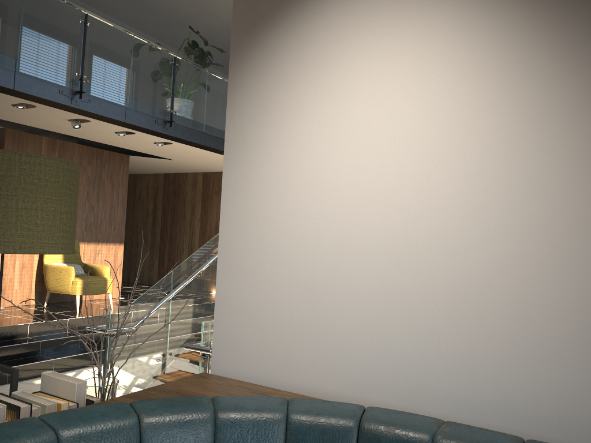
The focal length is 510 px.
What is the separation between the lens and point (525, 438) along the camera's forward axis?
46.9 inches

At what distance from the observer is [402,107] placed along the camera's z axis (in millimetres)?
1384

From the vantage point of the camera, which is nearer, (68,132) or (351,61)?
(351,61)

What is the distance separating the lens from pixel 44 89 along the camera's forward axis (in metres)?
5.74

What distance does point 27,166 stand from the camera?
4.92 feet

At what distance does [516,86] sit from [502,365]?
2.22ft

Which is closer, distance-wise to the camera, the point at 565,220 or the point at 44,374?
the point at 565,220

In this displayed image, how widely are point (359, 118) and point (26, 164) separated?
0.98 meters

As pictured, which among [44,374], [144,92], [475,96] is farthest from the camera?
[144,92]

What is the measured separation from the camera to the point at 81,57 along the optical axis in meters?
6.07

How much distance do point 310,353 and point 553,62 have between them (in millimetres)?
985

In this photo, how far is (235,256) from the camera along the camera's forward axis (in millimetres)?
1640

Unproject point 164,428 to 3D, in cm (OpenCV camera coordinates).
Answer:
(-29, 45, 114)

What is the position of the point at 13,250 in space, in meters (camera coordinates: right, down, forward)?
(-0.81, 0.06, 1.48)

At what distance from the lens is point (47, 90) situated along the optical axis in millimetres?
5779

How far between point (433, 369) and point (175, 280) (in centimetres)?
432

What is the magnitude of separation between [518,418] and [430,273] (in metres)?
0.39

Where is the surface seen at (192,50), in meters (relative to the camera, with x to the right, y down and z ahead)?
(-1.54, -2.66, 7.65)

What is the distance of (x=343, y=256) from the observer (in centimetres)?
145

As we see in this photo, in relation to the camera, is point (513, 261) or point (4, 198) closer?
point (513, 261)

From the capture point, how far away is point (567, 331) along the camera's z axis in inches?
45.7

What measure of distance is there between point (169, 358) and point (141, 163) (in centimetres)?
637

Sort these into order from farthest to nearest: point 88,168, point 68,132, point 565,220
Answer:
1. point 88,168
2. point 68,132
3. point 565,220
